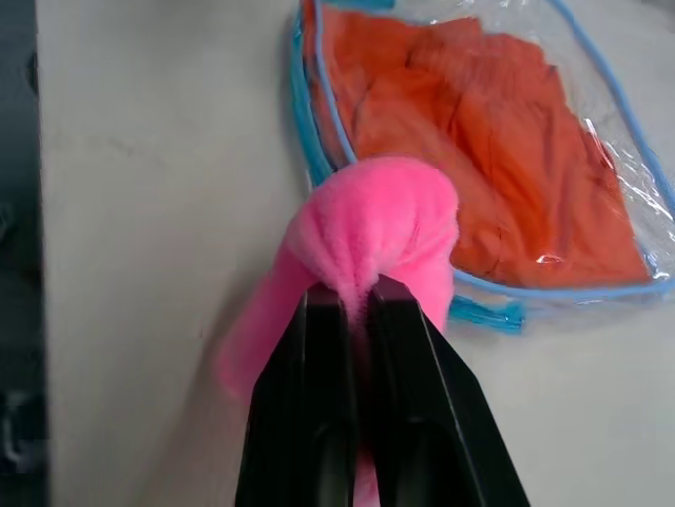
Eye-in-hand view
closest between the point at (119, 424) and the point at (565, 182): The point at (119, 424)
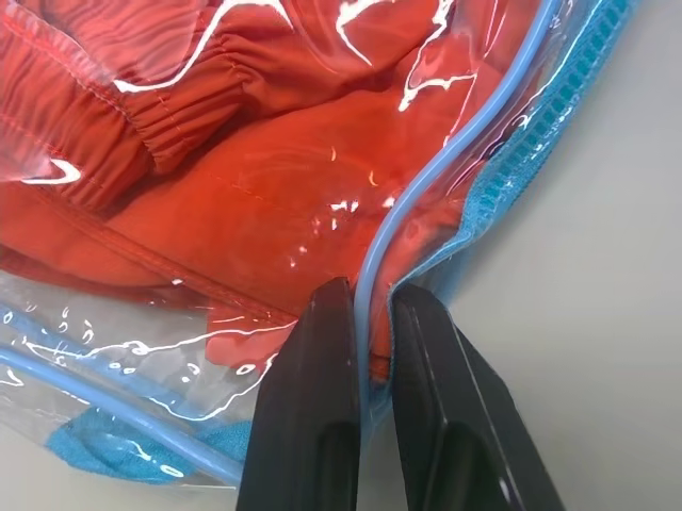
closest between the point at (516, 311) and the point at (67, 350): The point at (516, 311)
